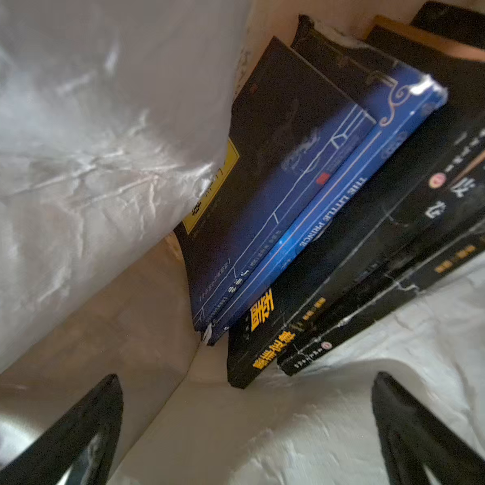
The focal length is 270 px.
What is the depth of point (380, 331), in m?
0.157
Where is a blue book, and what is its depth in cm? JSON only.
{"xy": [299, 125], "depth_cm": 17.0}
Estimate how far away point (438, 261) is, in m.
0.125
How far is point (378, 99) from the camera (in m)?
0.130
